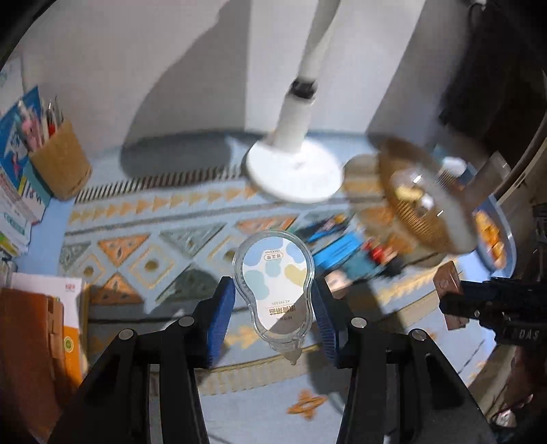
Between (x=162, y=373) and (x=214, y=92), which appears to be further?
(x=214, y=92)

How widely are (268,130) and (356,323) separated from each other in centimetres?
37.9

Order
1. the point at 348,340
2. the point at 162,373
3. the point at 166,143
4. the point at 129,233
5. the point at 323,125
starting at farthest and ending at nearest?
the point at 323,125, the point at 166,143, the point at 129,233, the point at 348,340, the point at 162,373

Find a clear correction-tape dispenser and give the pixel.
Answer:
(275, 283)

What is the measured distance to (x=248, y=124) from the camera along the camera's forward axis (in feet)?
1.164

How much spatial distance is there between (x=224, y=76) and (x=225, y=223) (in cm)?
23.4

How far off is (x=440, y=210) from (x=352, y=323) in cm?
47.2

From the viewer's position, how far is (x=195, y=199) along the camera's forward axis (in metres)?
0.280

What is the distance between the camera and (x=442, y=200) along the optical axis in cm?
37.1

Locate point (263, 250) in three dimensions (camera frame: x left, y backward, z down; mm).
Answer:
(4, -126, 14)

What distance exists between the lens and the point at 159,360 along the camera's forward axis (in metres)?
0.061

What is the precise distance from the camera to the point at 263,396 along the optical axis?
0.541ft

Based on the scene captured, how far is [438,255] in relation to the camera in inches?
11.88

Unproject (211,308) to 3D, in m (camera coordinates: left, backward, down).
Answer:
(0.026, -0.085, 0.036)

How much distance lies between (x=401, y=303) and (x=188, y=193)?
1.130 ft

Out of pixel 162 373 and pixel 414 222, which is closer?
pixel 162 373

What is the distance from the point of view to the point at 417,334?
0.061 metres

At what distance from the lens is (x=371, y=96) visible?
0.332 m
